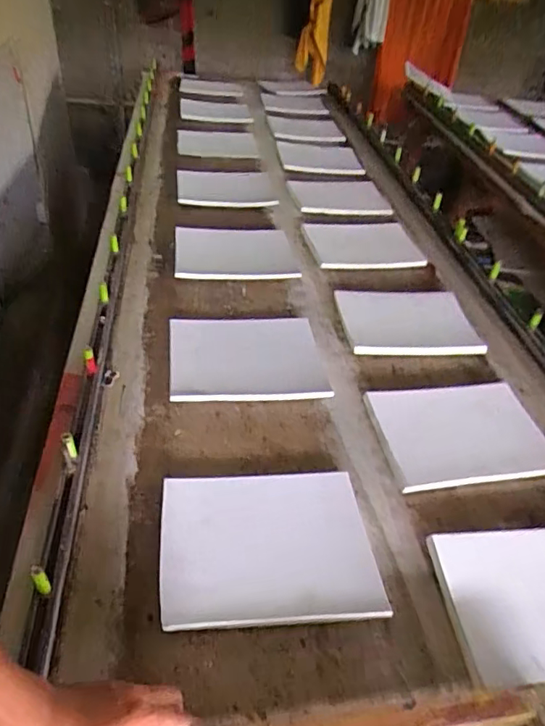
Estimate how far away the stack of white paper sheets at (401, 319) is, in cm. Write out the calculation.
Endpoints: (335, 294), (486, 351)
Actual span ≈ 32.9 cm
Apparent span = sqrt((486 - 335)^2 + (351 - 294)^2) = 161 px
Focal length ≈ 520 px
Distance from the camera = focal length * actual span / apparent span = 520 * 32.9 / 161 = 106.3 cm
